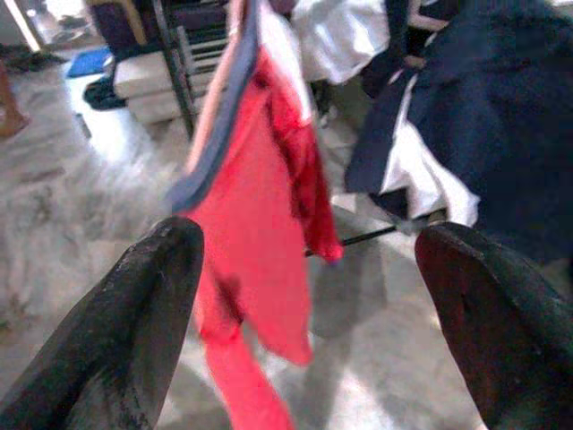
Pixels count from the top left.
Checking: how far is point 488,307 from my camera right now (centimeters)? 6.9 cm
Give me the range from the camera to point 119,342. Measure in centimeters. 5.6 cm
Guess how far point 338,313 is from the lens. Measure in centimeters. 89.1 cm
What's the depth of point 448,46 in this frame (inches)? 13.2 in
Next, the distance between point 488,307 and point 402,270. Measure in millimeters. 938 mm
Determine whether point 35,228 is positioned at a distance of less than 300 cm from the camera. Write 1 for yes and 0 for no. 1
